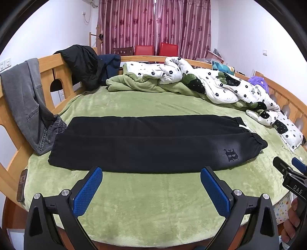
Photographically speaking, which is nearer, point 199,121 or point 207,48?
point 199,121

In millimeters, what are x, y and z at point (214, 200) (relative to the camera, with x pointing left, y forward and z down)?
(-54, 79, 57)

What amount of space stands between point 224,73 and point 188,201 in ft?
3.232

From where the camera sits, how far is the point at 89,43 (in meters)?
1.415

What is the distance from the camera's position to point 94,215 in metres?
0.216

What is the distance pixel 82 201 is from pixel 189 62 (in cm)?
122.6

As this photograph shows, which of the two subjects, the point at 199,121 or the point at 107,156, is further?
the point at 199,121

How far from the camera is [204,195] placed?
27.6 cm

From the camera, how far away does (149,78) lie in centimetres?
78.6

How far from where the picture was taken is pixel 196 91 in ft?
2.610

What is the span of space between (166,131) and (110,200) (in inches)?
13.21

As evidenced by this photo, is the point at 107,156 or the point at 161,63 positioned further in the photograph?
the point at 161,63

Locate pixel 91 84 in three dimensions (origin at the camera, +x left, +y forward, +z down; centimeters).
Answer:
(46.1, 77.0, -38.2)

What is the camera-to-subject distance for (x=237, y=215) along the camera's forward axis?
46mm

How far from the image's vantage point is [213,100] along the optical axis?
74.4cm

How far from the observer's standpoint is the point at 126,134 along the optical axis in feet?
1.510

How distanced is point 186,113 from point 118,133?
0.369 meters
